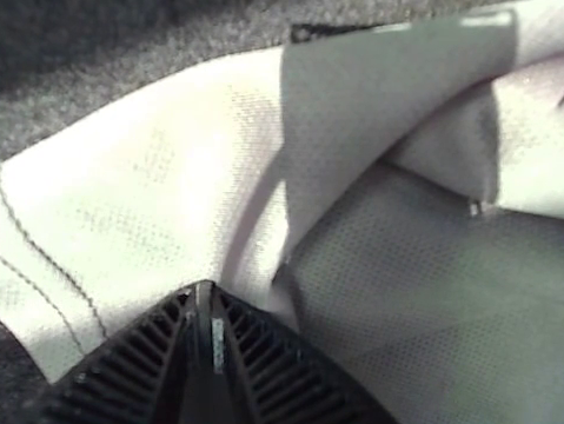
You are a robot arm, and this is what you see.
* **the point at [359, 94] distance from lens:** 107 millimetres
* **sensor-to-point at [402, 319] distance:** 137 millimetres
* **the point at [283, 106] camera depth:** 109 millimetres
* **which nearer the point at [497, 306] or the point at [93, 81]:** the point at [93, 81]
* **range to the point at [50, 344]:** 124 millimetres
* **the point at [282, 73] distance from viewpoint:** 108 millimetres
